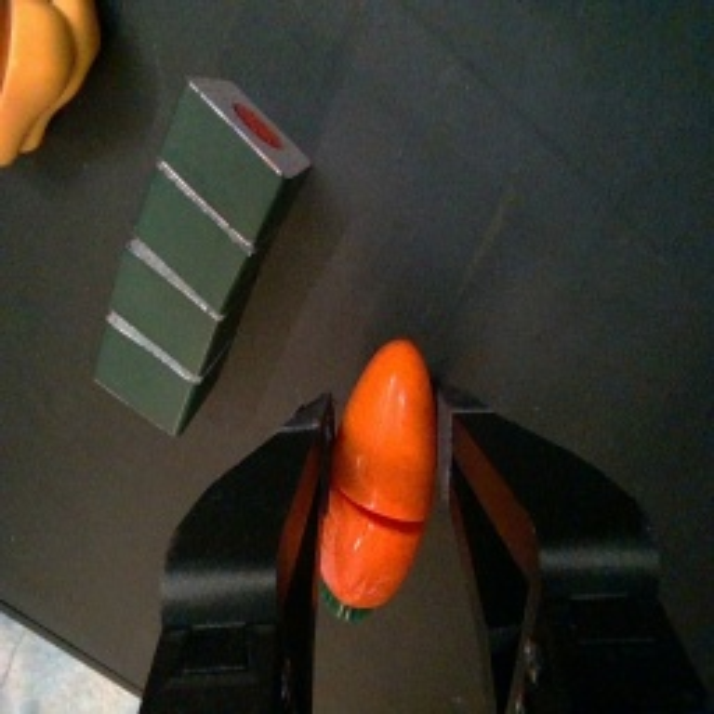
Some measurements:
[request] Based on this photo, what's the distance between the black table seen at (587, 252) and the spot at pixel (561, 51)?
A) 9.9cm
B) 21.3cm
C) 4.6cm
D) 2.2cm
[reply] C
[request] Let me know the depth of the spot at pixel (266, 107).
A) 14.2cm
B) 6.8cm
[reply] A
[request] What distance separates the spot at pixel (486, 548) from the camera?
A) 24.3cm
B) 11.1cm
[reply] B
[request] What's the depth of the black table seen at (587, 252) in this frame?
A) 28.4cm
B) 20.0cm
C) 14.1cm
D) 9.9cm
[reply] C
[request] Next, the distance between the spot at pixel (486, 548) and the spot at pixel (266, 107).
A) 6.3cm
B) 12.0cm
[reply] B
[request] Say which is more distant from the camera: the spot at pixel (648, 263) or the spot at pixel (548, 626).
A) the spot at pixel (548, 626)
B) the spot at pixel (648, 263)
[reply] B
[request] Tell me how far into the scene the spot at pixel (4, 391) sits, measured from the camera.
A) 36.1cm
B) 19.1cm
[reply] B
